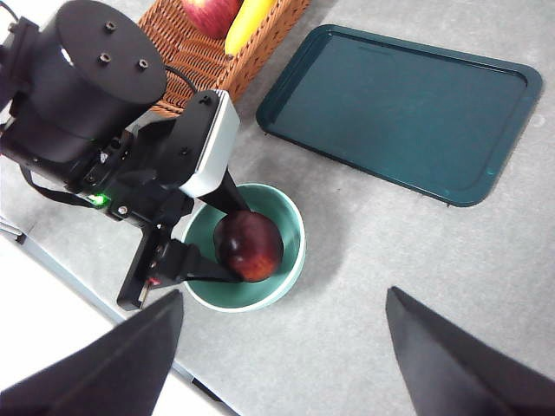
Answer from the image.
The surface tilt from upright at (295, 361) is 90°.
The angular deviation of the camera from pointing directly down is 30°.
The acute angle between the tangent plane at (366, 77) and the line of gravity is 90°.
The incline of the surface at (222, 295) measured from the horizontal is 65°.
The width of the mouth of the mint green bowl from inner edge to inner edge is 106mm.
